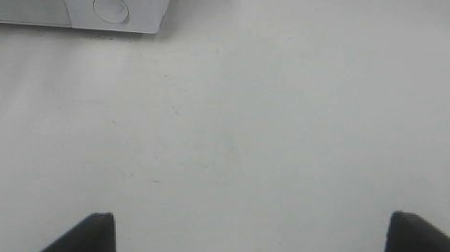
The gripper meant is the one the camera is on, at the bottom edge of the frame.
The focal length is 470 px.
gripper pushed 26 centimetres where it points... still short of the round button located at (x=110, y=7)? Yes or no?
Yes.
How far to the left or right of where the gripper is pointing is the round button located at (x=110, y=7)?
13.7 centimetres left.
